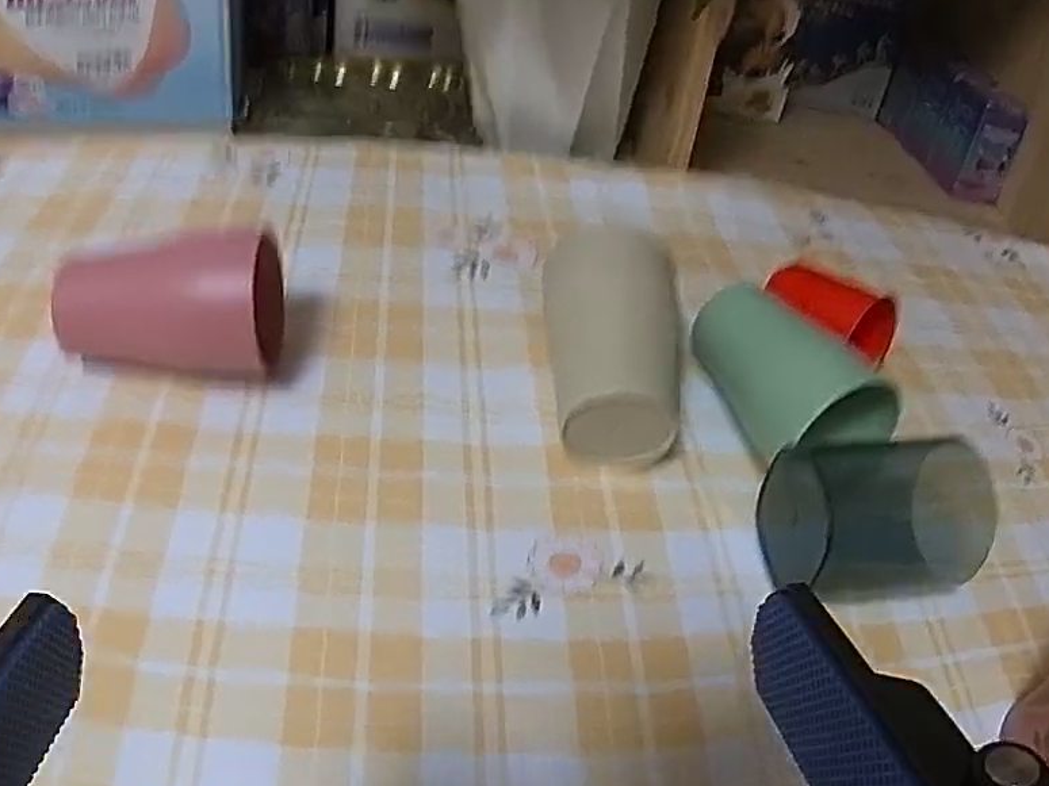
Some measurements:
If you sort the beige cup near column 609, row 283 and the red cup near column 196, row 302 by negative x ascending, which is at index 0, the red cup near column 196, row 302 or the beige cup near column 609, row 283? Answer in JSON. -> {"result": "the beige cup"}
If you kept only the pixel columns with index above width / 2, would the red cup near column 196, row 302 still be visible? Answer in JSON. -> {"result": "no"}
